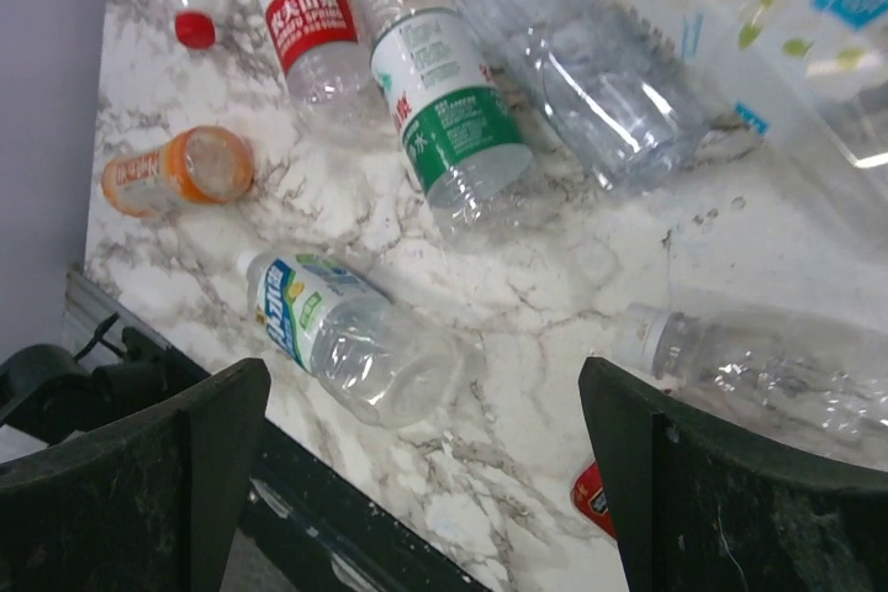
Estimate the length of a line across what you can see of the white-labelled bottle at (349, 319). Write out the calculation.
Actual span ≈ 7.1 cm
Edge pixels: (314, 376), (370, 286)
Apparent span = √((370 - 314)² + (376 - 286)²) = 106 px
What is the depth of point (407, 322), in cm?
34.4
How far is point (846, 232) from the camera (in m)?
0.229
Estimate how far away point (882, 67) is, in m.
0.171
